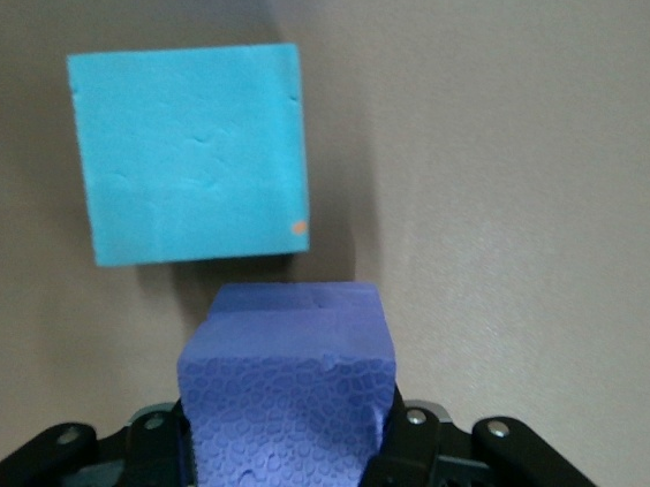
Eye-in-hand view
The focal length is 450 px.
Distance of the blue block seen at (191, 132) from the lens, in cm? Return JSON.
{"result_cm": 12.2}
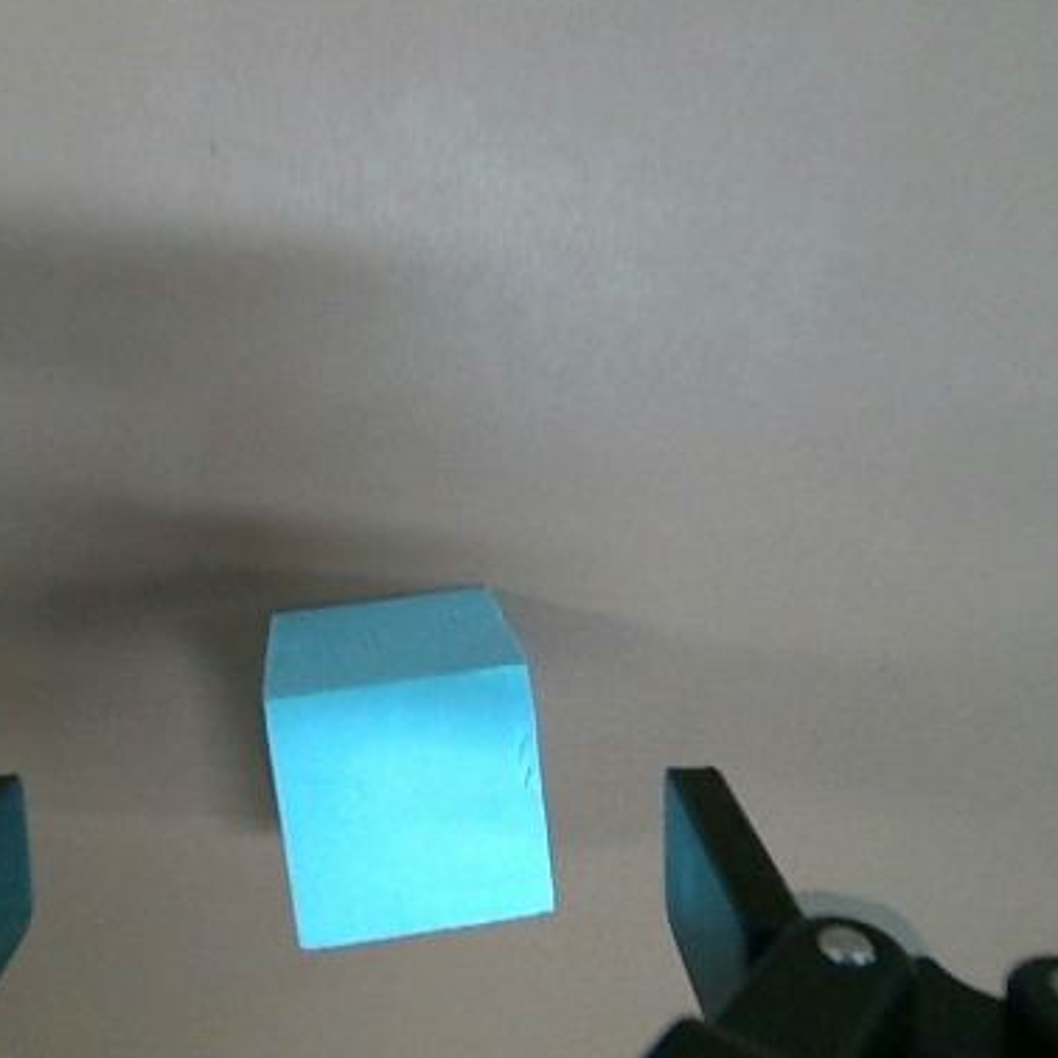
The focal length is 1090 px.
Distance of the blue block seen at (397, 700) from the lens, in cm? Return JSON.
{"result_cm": 23.7}
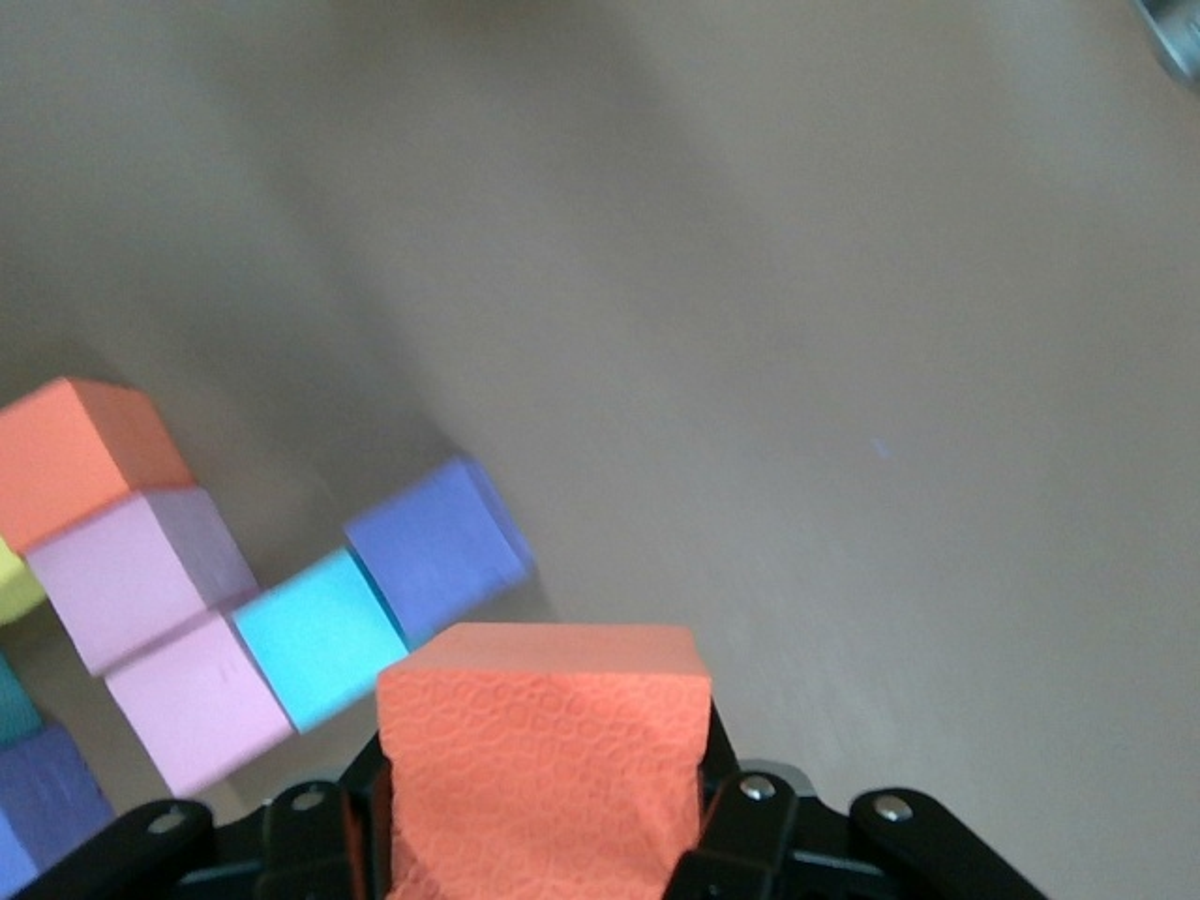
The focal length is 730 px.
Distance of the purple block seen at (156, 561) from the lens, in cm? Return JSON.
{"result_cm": 32.4}
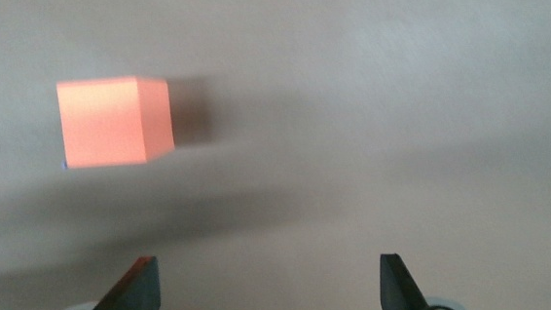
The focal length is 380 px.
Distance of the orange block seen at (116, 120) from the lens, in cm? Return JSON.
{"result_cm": 26.9}
